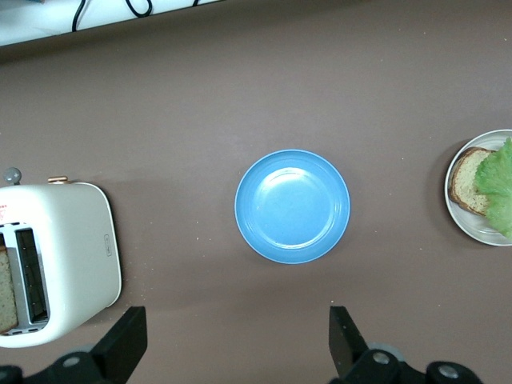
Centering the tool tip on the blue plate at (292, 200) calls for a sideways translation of 7 cm right.
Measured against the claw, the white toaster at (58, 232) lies left.
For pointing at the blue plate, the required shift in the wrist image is up.
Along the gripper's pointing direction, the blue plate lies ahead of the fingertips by 39 cm.
